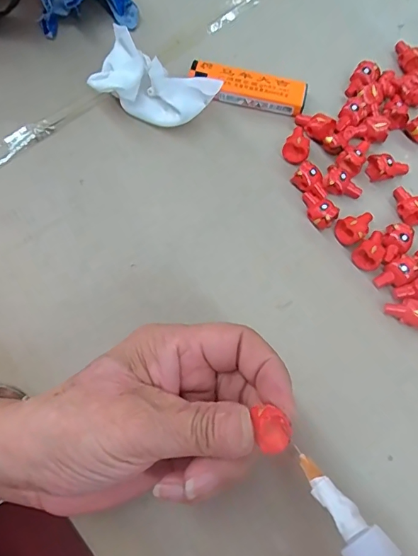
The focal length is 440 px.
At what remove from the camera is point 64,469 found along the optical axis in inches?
6.93

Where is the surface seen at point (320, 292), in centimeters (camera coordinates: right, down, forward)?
(6.8, 0.9, 26.7)

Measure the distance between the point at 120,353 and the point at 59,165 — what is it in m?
0.157

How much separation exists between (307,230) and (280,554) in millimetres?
182

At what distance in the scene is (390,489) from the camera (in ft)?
0.766

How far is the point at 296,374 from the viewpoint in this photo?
251 millimetres

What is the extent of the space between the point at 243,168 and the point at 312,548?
0.225 metres

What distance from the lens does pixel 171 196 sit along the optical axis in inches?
11.14

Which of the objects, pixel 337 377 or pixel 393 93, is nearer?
pixel 337 377

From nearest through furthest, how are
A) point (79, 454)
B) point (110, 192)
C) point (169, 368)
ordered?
point (79, 454) → point (169, 368) → point (110, 192)

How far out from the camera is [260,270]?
271mm

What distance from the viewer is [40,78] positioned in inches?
12.28

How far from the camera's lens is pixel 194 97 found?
0.275 metres

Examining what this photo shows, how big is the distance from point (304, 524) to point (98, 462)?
11.9 cm

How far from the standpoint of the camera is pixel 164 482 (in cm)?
19.1

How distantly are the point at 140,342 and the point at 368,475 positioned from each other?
0.482ft

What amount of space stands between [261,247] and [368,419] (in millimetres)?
118

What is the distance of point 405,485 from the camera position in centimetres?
23.4

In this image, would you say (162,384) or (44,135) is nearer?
(162,384)

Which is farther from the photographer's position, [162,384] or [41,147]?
[41,147]

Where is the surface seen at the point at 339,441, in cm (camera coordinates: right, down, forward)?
(7.2, 9.1, 24.2)

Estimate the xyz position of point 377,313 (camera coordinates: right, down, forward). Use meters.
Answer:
(0.102, 0.022, 0.263)

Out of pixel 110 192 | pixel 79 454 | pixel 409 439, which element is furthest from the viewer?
pixel 110 192
